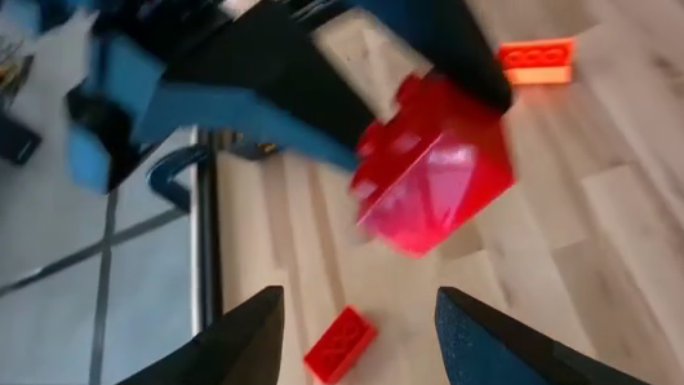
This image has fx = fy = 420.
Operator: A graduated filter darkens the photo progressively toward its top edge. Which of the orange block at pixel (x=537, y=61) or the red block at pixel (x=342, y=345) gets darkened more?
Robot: The orange block
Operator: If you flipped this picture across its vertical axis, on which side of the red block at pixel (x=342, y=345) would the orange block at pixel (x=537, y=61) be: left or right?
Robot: Left
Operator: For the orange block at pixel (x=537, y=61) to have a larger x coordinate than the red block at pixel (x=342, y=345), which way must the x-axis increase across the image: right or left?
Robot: Right
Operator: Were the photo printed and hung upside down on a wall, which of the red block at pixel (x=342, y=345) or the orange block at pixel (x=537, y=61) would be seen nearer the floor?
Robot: The orange block
